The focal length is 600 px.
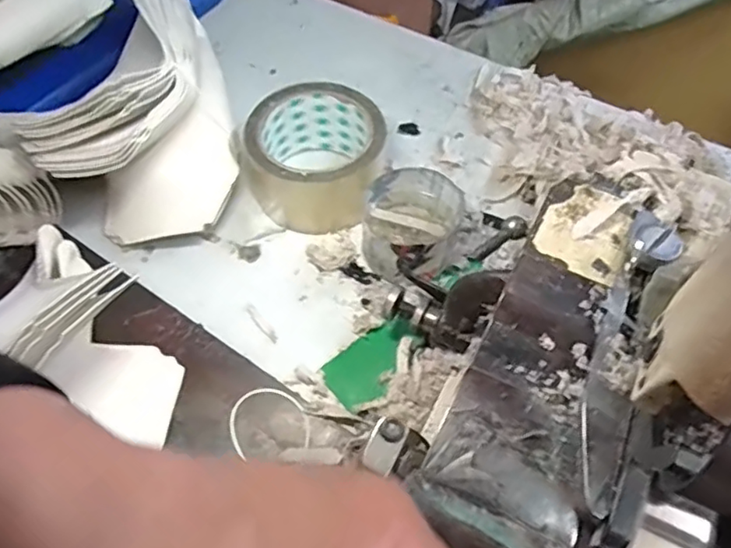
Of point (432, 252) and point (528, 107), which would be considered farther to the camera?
point (528, 107)

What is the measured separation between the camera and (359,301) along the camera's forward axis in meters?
0.43

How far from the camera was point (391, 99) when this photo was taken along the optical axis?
1.780 ft

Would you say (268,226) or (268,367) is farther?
(268,226)

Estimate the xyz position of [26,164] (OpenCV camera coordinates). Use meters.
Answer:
(-0.215, -0.069, 0.385)

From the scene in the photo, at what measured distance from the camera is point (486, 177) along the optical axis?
0.49 metres

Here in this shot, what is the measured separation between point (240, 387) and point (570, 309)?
0.22 m

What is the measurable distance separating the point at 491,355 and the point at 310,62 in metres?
0.41

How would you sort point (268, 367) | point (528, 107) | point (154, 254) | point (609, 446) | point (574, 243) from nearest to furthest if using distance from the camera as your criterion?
point (609, 446) < point (574, 243) < point (268, 367) < point (154, 254) < point (528, 107)

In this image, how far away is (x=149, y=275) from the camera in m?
0.44

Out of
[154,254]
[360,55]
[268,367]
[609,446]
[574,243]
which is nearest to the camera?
[609,446]

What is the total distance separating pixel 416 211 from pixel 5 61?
1.087ft

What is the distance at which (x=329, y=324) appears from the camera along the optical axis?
418mm

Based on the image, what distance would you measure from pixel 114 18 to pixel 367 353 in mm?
372

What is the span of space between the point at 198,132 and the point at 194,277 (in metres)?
0.10

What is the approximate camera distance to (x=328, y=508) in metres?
0.14

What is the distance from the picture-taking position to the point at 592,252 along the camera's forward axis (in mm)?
283

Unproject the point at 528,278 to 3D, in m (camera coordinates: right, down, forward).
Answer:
(0.074, 0.002, 0.274)

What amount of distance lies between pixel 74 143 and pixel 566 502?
34.2 cm

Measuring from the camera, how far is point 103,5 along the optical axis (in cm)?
51.0

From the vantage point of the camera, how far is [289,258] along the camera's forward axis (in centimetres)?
44.5

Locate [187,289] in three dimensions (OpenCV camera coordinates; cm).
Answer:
(-12.7, 1.1, 43.1)

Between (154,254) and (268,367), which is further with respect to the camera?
(154,254)
